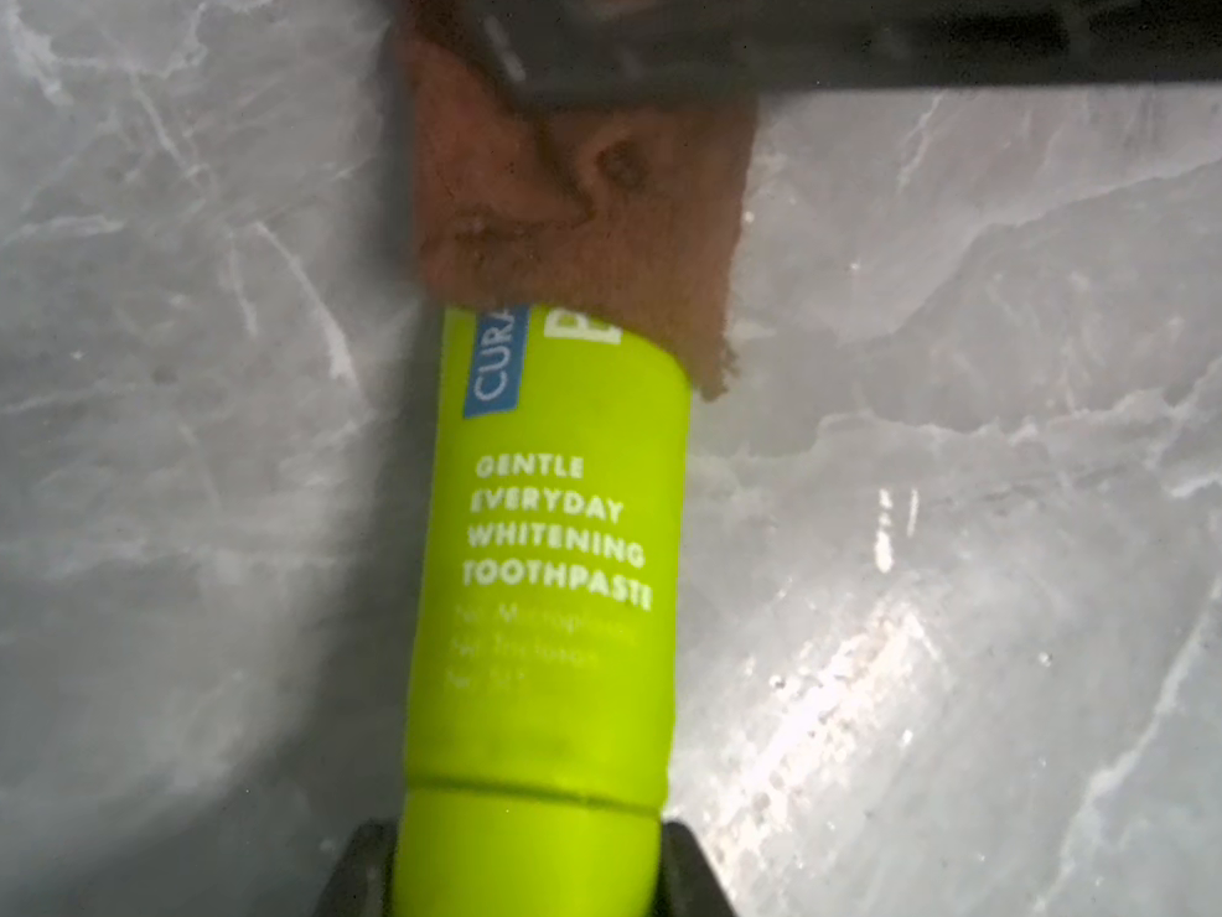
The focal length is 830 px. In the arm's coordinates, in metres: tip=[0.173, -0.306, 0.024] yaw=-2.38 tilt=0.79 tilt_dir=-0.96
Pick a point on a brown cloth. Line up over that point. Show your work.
Brown cloth: at (569, 226)
Spot straight below the gripper: (540, 861)
Offset right in the picture ≈ 0.003 m
Offset up in the picture ≈ 0.072 m
Picture right, in the arm's axes = (cos(yaw), sin(yaw)) = (cos(-2.38), sin(-2.38)) = (-0.724, -0.690)
Picture up, in the arm's axes = (-sin(yaw), cos(yaw)) = (0.690, -0.724)
Move = offset right × picture right + offset up × picture up = 0.003 × (-0.724, -0.690) + 0.072 × (0.690, -0.724) = (0.048, -0.054) m
Target = tip + move = (0.173, -0.306) + (0.048, -0.054) = (0.221, -0.360) m
Distance to move = √(0.048² + (-0.054)²) = 0.072 m
Lined up before moving (within 0.02 m)? 0.072 ≥ 0.02, so no
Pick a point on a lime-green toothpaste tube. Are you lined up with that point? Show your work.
Lime-green toothpaste tube: at (552, 574)
Spot straight below the gripper: (540, 861)
Offset right in the picture ≈ -0.001 m
Offset up in the picture ≈ 0.028 m
Picture right, in the arm's axes = (cos(yaw), sin(yaw)) = (cos(-2.38), sin(-2.38)) = (-0.724, -0.690)
Picture up, in the arm's axes = (-sin(yaw), cos(yaw)) = (0.690, -0.724)
Move = offset right × picture right + offset up × picture up = -0.001 × (-0.724, -0.690) + 0.028 × (0.690, -0.724) = (0.020, -0.020) m
Target = tip + move = (0.173, -0.306) + (0.020, -0.020) = (0.193, -0.326) m
Distance to move = √(0.020² + (-0.020)²) = 0.028 m
Lined up (within 0.02 m)? 0.028 ≥ 0.02, so no
